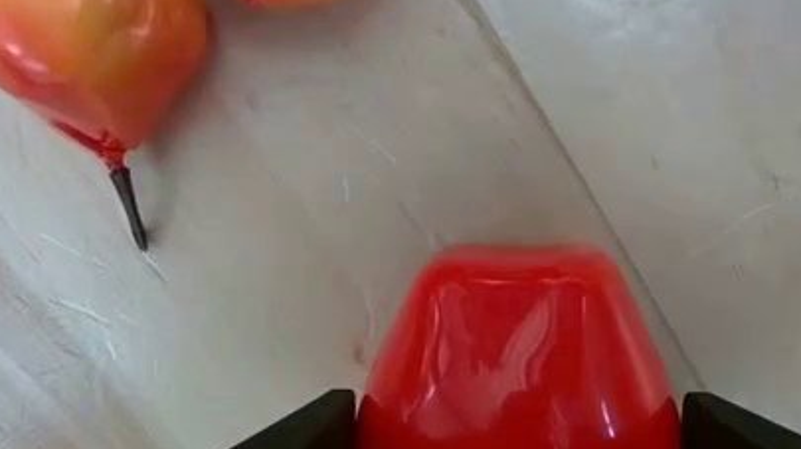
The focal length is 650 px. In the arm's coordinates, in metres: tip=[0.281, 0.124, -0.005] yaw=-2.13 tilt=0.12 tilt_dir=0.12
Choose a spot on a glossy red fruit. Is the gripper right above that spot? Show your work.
Glossy red fruit: at (519, 424)
Spot straight below the gripper: (523, 418)
Offset right in the image ≈ -0.001 m
Offset up in the image ≈ 0.006 m
Image right, in the arm's axes = (cos(yaw), sin(yaw)) = (cos(-2.13), sin(-2.13)) = (-0.531, -0.848)
Image up, in the arm's axes = (-sin(yaw), cos(yaw)) = (0.848, -0.531)
Move = offset right × image right + offset up × image up = -0.001 × (-0.531, -0.848) + 0.006 × (0.848, -0.531) = (0.006, -0.002) m
Goal = tip + move = (0.281, 0.124) + (0.006, -0.002) = (0.287, 0.122) m
Length of the move = √(0.006² + (-0.002)²) = 0.006 m
Lined up (within 0.02 m)? 0.006 < 0.02, so yes
